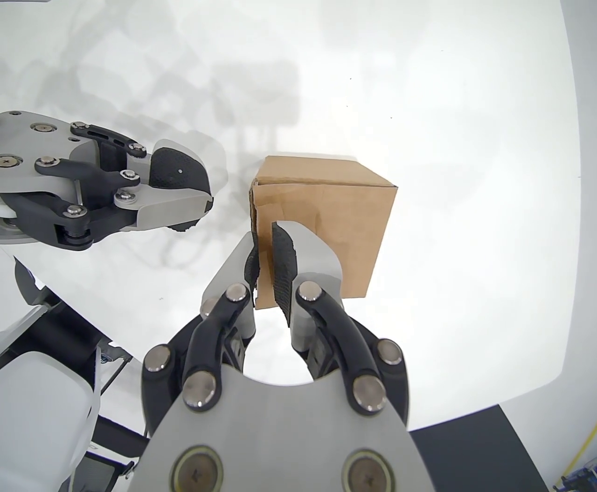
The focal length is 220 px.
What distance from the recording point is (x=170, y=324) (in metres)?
0.298

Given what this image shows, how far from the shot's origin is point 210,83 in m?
0.173

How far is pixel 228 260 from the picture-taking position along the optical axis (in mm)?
104

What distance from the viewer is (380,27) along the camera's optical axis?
15.2cm

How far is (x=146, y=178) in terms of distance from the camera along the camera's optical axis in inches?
5.43

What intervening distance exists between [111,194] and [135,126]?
0.112m

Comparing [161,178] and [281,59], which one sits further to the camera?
[281,59]

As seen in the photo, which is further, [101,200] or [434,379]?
[434,379]

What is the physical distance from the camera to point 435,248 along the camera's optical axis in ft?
0.759

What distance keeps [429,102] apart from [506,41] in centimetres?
7.3

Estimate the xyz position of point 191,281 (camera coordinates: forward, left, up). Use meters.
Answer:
(0.263, 0.113, -0.053)

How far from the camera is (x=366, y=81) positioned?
16.9cm

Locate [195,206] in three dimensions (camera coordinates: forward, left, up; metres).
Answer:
(0.146, 0.060, 0.019)

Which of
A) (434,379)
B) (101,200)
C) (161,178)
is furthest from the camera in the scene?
(434,379)

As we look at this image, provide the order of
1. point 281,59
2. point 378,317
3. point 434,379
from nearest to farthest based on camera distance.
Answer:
point 281,59, point 378,317, point 434,379

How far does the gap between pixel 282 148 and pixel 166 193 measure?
104 millimetres

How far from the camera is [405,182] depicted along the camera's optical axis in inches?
7.98

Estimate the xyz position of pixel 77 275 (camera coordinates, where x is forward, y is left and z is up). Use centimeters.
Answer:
(26.5, 25.6, -4.9)

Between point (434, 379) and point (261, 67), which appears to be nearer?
point (261, 67)

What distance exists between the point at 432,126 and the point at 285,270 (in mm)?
181

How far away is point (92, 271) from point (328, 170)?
296mm

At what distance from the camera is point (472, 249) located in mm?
229

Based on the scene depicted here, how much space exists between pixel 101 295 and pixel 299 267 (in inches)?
12.24
